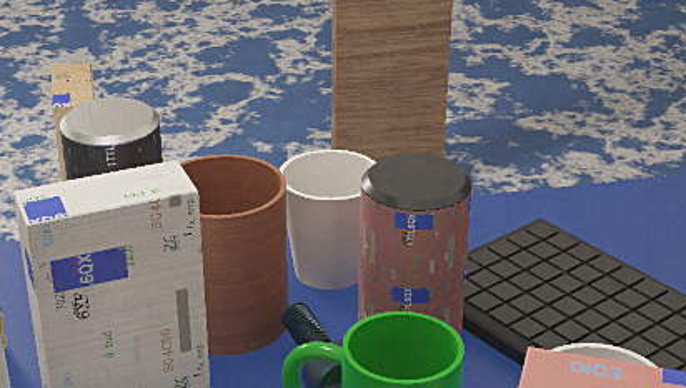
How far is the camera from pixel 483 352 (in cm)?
80.7

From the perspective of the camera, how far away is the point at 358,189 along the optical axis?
34.64 inches

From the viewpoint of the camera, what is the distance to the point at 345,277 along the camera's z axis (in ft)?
2.832

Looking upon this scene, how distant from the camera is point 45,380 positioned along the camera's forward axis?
0.694 m

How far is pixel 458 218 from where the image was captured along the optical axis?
2.443 feet

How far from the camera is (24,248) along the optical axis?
2.164 ft

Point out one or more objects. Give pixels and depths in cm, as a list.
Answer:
- keyboard (623,305): 82.8 cm

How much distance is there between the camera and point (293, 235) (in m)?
0.854
